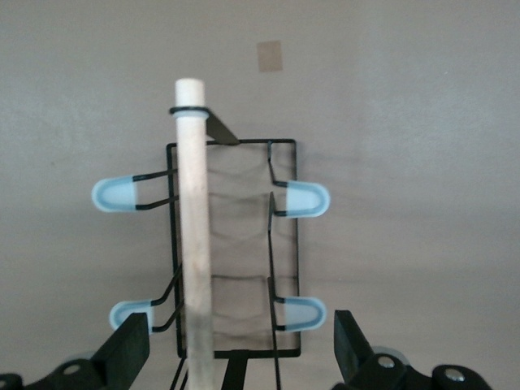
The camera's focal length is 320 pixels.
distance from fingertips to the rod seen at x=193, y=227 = 5.4 centimeters
